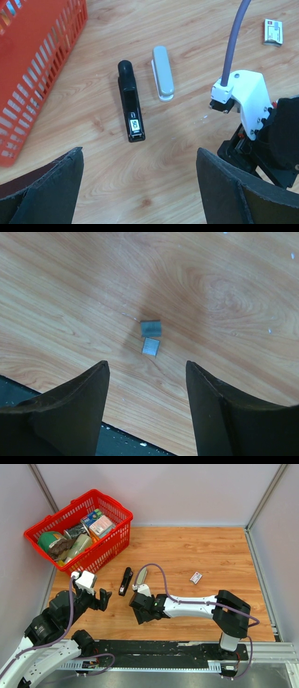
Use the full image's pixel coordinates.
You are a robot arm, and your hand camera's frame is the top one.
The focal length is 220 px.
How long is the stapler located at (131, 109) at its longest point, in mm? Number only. 151
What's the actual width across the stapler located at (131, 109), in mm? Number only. 32
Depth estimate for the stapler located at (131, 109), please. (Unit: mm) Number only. 398
